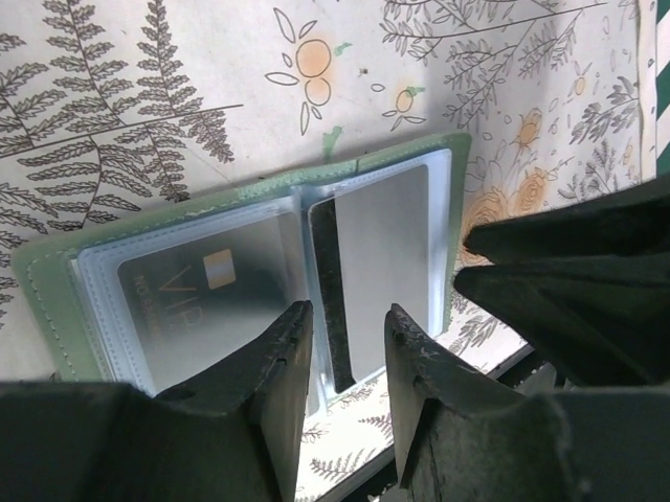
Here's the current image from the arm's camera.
### Give the depth of pixel (557, 51) relative to the camera.
0.22 m.

### What distance separates pixel (389, 50) from the camera?
0.16 m.

### Guess how far pixel (98, 294) is from the lens.
0.12 m.

### Which one is more distant from the lens: pixel (176, 123) or pixel (372, 274)?
Pixel (372, 274).

### What depth would a depth sensor at the camera report for pixel (479, 211)?
0.22 m.

